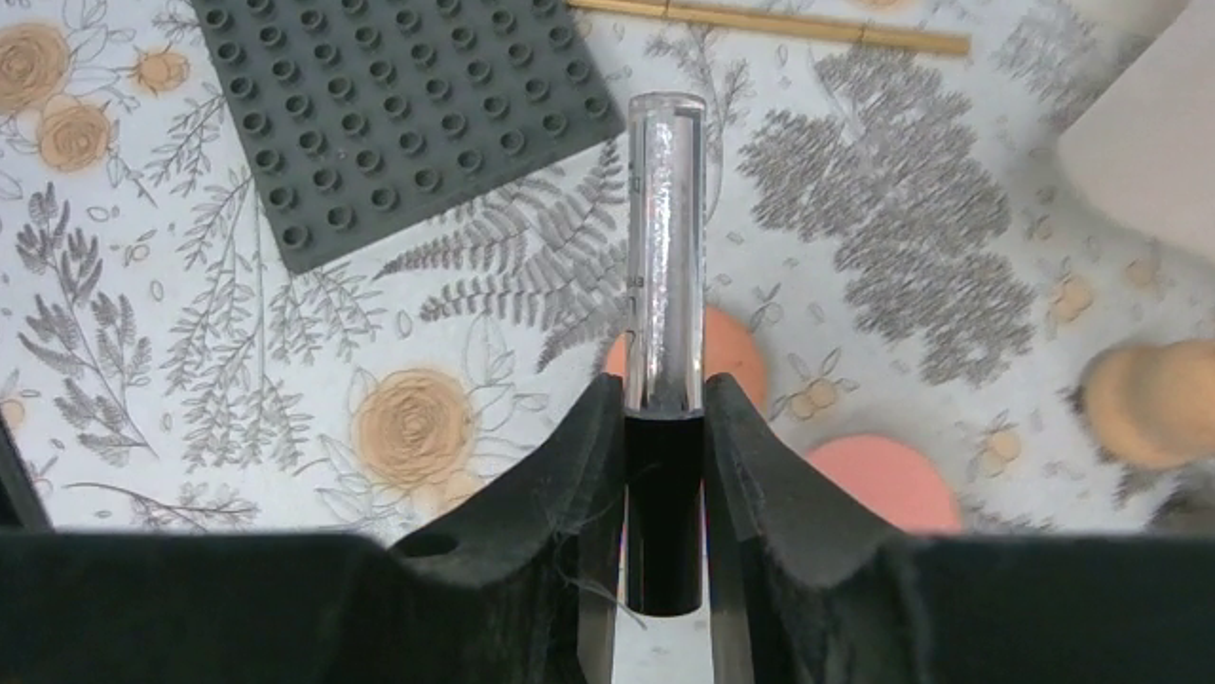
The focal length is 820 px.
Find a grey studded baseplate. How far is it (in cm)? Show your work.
Pixel: (411, 80)
Opposite edges: (237, 129), (561, 0)
Apparent span = √((561 − 237)² + (129 − 0)²) = 349 px
Real span ≈ 12.6 cm
Distance = focal length × real span ÷ apparent span = 820 × 12.6 ÷ 349 = 29.6 cm
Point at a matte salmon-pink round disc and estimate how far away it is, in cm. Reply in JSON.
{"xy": [887, 475], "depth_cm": 24.8}
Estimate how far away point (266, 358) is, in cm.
27.8
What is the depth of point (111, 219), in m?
0.294
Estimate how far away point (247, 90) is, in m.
0.294
